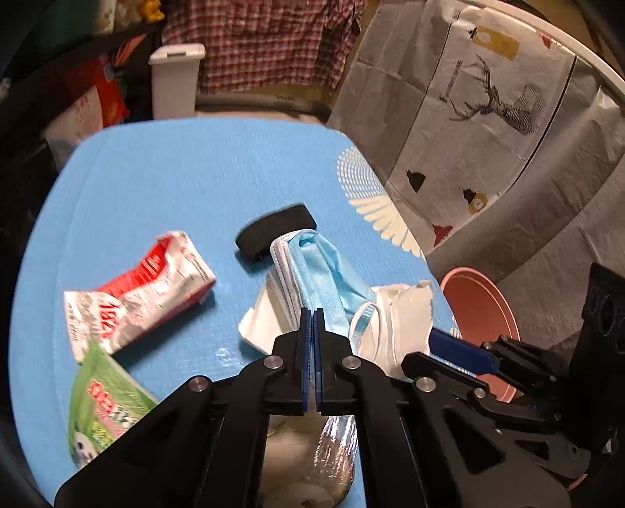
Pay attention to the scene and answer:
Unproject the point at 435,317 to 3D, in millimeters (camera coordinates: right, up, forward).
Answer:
(129, -66, 225)

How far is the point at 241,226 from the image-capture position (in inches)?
8.60

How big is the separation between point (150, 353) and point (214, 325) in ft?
0.180

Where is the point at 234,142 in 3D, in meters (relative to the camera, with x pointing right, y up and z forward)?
(-0.107, 0.152, 0.289)

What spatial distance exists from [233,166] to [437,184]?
19.58 inches

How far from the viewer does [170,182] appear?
219mm

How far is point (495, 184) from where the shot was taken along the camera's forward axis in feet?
1.314

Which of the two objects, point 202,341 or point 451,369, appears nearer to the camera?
point 451,369

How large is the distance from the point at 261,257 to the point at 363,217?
140 mm

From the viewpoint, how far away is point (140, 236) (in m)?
0.175

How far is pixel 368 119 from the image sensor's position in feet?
2.454

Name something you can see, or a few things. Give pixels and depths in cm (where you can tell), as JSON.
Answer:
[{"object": "green packet", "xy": [105, 406]}, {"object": "light blue face mask", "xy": [324, 274], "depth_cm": 14.8}, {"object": "red-and-white carton", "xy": [136, 289], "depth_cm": 12.8}, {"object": "blue table", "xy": [187, 176], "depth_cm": 23.1}]

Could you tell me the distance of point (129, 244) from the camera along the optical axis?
167 mm

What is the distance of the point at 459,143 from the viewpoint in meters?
0.439

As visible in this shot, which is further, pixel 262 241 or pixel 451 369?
pixel 262 241

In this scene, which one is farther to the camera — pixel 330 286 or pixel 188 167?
pixel 188 167

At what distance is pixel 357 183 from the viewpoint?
31.8 cm

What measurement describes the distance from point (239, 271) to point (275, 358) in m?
0.124
